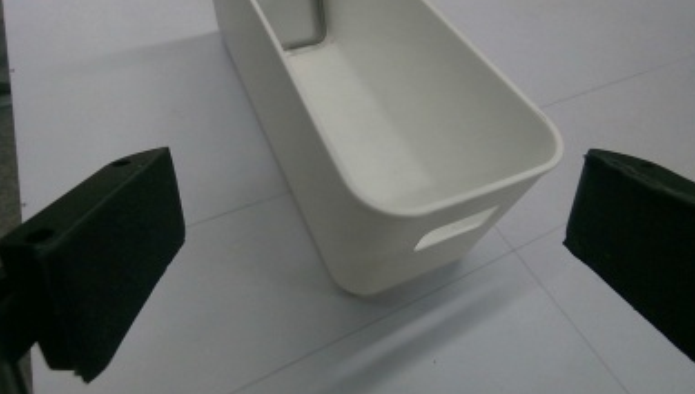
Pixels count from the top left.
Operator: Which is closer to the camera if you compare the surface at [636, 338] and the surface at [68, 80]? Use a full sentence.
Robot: Depth-wise, of the surface at [636, 338] and the surface at [68, 80], the nearer is the surface at [636, 338].
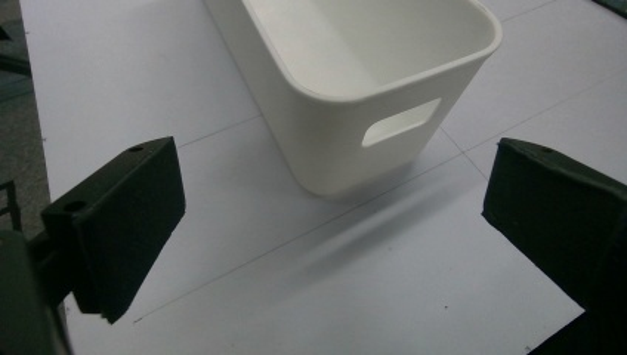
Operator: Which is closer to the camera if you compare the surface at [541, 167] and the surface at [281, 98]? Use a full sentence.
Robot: Depth-wise, of the surface at [541, 167] and the surface at [281, 98], the nearer is the surface at [541, 167].
